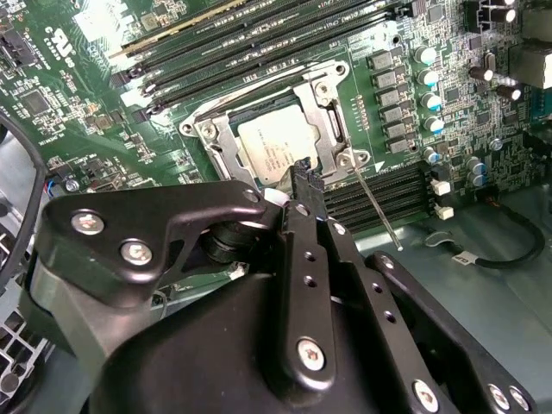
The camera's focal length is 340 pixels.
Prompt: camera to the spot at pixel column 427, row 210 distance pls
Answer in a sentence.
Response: From where the picture was taken, the spot at pixel column 427, row 210 is about 228 mm away.

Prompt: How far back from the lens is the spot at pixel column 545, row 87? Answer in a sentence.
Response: From where the picture was taken, the spot at pixel column 545, row 87 is about 168 mm away.

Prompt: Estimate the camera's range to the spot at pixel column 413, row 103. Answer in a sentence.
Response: The spot at pixel column 413, row 103 is at a depth of 200 mm.

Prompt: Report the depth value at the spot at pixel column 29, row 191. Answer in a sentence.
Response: The spot at pixel column 29, row 191 has a depth from the camera of 237 mm.

